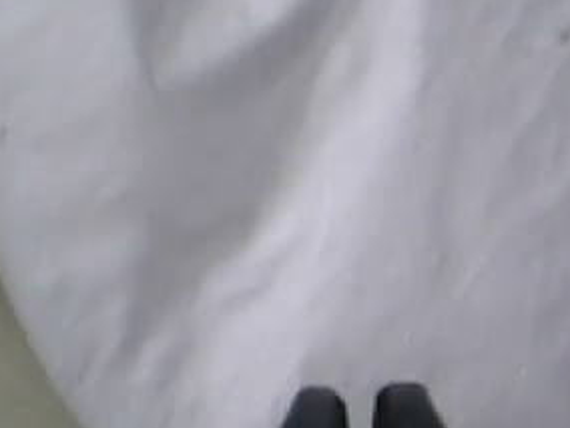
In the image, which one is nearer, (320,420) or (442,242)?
(320,420)

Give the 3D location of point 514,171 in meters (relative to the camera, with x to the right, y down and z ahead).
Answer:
(0.057, -0.010, 0.240)

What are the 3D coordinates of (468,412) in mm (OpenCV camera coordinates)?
(46, 49, 244)

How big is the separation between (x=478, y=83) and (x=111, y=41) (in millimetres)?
106

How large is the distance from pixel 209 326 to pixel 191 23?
0.272ft

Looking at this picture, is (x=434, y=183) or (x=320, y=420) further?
(x=434, y=183)

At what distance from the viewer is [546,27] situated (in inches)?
9.33

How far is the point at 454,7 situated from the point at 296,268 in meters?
0.08

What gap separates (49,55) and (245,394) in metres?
0.11

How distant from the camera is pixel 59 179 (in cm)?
27.8

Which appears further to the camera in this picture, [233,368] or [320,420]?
[233,368]

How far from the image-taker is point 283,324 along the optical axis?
0.848 ft

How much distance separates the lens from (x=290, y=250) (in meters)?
0.26

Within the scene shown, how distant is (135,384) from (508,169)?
4.31 inches

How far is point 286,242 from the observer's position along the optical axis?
0.848 ft

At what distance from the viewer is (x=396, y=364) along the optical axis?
0.25m

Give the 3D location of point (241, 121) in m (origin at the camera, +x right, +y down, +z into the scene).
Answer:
(-0.012, -0.025, 0.267)

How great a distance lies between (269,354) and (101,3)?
0.11 metres

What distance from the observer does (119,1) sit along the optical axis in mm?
284

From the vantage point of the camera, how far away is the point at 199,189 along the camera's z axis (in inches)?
10.56

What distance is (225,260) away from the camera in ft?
0.85
